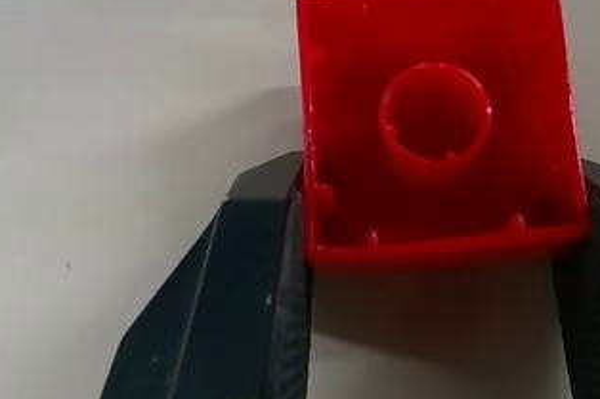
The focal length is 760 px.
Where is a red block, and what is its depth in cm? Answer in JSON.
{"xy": [436, 121], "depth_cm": 9.3}
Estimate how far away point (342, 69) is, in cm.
9.4
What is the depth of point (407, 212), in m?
0.090
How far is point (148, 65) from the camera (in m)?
0.119
